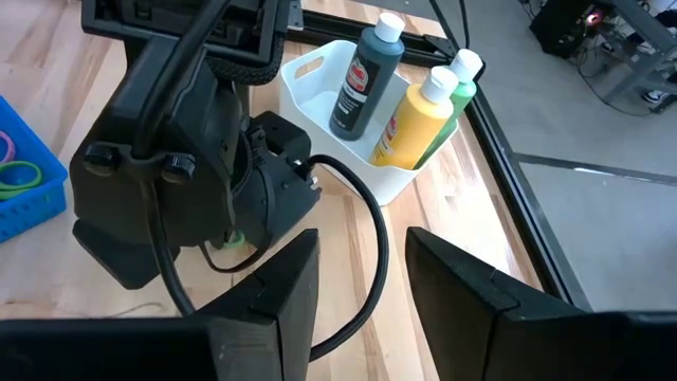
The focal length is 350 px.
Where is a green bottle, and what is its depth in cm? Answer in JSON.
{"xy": [467, 65], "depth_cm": 34.2}
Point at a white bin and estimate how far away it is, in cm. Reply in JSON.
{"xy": [309, 91], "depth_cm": 46.6}
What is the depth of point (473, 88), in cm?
36.4
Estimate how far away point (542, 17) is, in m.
3.13
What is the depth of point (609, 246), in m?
1.85
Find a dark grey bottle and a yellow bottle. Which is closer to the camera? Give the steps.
Dark grey bottle: pixel (379, 51), depth: about 35.7 cm
Yellow bottle: pixel (424, 111), depth: about 30.7 cm
Depths: 30.7 < 35.7
Closer to the camera: yellow bottle
